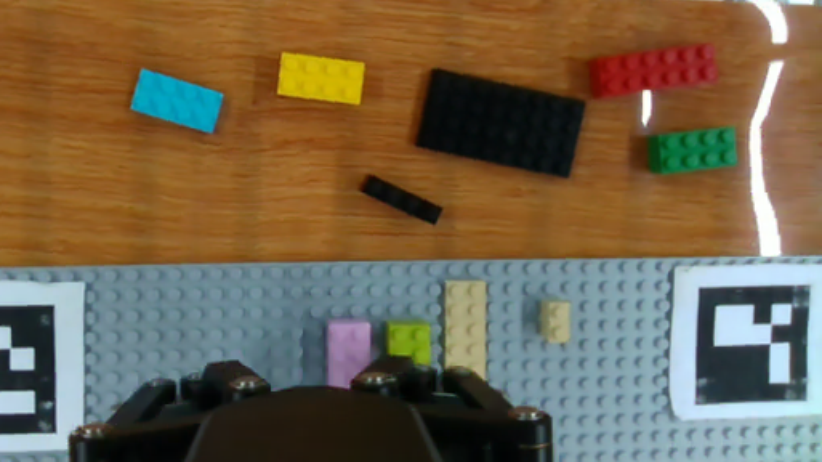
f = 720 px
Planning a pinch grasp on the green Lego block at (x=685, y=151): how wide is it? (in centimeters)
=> ~1.5 centimeters
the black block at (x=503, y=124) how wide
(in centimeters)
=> ~3.0 centimeters
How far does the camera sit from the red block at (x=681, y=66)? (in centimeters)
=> ~28.7 centimeters
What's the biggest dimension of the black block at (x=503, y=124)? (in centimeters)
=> ~6.3 centimeters
